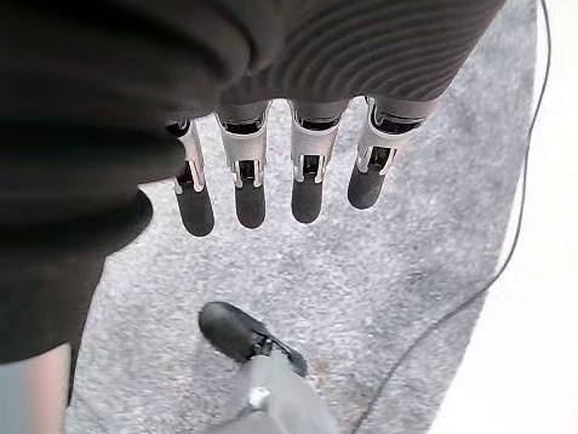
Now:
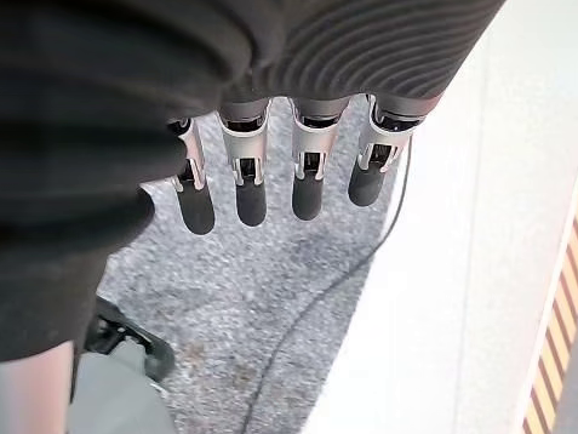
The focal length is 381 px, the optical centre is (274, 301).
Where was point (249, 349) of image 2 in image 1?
[367, 369]
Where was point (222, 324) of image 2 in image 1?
[343, 344]
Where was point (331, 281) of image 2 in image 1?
[445, 312]
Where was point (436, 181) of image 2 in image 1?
[554, 218]
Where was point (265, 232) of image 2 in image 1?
[382, 265]
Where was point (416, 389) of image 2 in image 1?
[535, 424]
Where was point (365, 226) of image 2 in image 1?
[479, 261]
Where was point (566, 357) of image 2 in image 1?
out of view
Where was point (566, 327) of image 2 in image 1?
out of view
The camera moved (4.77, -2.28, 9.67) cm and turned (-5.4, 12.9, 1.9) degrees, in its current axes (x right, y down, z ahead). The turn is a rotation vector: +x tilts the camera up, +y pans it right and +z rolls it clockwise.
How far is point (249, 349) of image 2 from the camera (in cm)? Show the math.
In image 1: (367, 369)
Lens distortion: small
Without the rotation = (367, 369) rotated by (5.4, -12.9, -1.9) degrees = (280, 329)
Shift in x = 280 - 249 = 31 px
Pixels from centre = 280 - 274 = 6 px
Depth = (focal length · move right - pixels from centre · move ahead) / shift = (381 · 4.77 - 6 · 9.67) / 31 = (1817.37 - 58.02) / 31 = 1759.35 / 31 = 56.8 cm
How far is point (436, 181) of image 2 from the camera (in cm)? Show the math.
In image 1: (554, 218)
Lens distortion: small
Without the rotation = (554, 218) rotated by (5.4, -12.9, -1.9) degrees = (441, 185)
Shift in x = 441 - 436 = 5 px, too small to triangulate
Depth ≈ 71.2 cm
